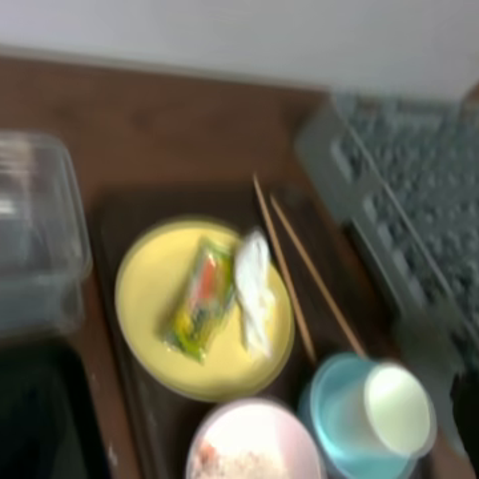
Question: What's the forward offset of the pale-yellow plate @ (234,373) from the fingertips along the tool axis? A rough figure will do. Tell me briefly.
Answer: 25 cm more.

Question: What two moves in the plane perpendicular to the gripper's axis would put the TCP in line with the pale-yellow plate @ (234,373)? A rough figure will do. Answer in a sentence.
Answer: Shift 2 cm left and 23 cm down.

